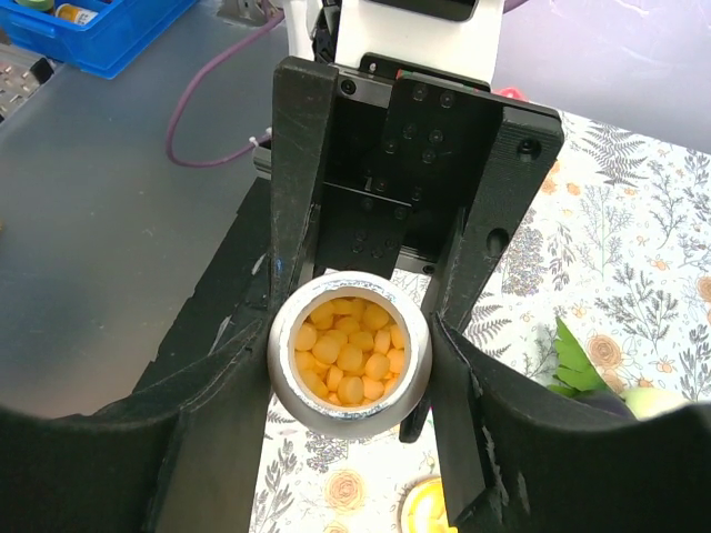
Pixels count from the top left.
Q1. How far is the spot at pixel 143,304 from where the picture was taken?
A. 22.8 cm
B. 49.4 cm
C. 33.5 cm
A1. B

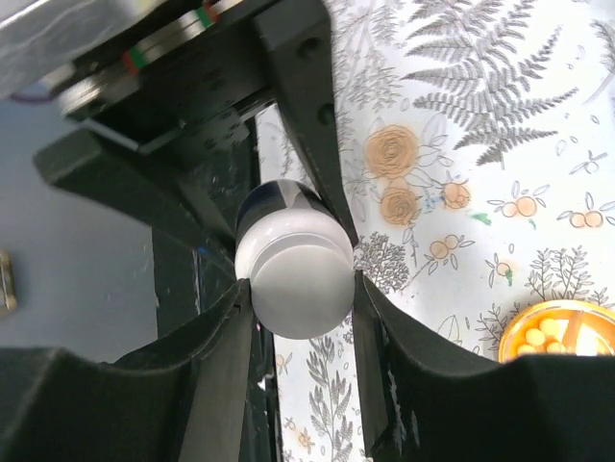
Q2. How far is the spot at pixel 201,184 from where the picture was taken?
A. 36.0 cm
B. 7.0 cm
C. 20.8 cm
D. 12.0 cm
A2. A

